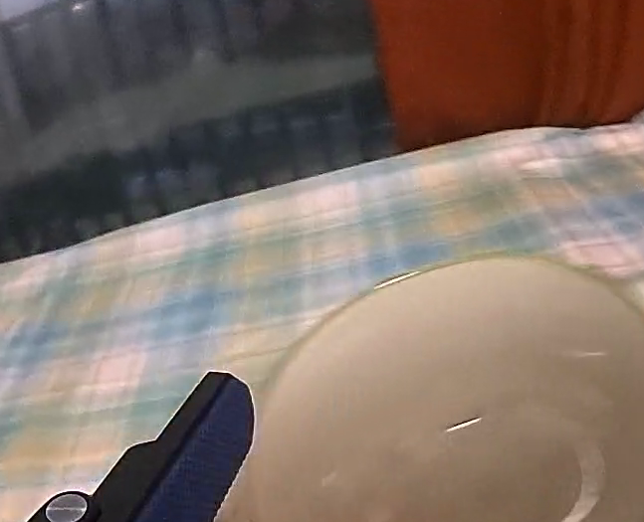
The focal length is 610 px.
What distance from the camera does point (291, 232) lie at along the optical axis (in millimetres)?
554

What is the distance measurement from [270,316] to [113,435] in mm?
143

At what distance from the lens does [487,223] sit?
481 millimetres

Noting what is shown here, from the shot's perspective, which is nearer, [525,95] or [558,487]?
[558,487]

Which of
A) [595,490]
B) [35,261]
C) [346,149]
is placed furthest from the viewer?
[346,149]

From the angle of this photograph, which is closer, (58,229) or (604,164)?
(604,164)

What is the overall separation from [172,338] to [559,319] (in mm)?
346

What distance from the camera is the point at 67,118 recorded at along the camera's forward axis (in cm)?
77.2

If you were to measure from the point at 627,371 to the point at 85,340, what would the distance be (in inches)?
17.28

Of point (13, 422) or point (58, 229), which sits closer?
point (13, 422)

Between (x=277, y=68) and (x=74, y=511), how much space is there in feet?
2.373

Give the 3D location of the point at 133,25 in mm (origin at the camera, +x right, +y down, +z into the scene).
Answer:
(-251, -285, 713)

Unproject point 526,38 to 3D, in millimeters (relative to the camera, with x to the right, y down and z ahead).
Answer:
(189, -214, 535)

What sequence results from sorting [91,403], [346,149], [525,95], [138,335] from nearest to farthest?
[91,403], [138,335], [525,95], [346,149]

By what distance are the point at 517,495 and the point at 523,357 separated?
4.1cm

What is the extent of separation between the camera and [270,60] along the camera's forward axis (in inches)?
29.16

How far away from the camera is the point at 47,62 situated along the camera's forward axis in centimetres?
73.1

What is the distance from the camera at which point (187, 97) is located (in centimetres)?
76.4

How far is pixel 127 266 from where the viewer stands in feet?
1.876

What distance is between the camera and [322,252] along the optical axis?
0.511 m

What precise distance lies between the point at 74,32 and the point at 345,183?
426mm

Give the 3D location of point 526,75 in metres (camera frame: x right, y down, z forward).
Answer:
(0.195, -0.183, 0.557)

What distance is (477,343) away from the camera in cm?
17.0
